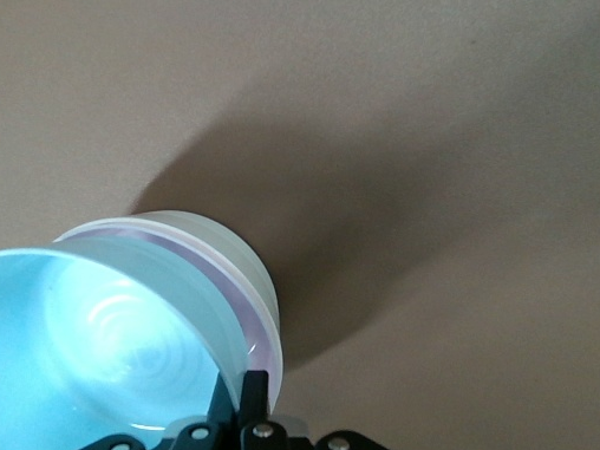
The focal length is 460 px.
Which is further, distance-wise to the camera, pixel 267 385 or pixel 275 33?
pixel 275 33

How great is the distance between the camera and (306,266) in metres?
0.22

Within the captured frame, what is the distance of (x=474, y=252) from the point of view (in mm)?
208

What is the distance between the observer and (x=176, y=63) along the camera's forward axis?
19.8cm

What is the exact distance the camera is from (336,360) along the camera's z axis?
0.23 m

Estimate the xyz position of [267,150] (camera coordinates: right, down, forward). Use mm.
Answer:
(-15, -33, 204)

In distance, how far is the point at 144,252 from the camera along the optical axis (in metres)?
0.15

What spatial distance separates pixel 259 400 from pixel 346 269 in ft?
0.31

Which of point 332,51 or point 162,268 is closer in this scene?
point 162,268

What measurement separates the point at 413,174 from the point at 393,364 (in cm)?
9.6

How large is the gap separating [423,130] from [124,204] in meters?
0.15

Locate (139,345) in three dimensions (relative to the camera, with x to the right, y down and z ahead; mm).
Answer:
(-69, 52, 192)

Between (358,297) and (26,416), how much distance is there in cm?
15.3

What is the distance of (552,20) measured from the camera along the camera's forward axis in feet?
0.57

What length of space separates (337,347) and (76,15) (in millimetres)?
198

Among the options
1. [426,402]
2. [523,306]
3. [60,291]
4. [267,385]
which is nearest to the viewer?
[267,385]

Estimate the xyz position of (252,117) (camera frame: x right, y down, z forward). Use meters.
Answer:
(-0.021, -0.047, 0.201)

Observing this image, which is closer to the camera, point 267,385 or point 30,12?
point 267,385

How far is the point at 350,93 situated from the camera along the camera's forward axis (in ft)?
0.63

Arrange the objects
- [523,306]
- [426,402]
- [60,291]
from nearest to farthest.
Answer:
1. [60,291]
2. [523,306]
3. [426,402]

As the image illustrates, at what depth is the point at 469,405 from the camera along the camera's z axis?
0.23 meters

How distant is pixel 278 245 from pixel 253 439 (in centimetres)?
11.5

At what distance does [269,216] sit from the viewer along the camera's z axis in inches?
8.44
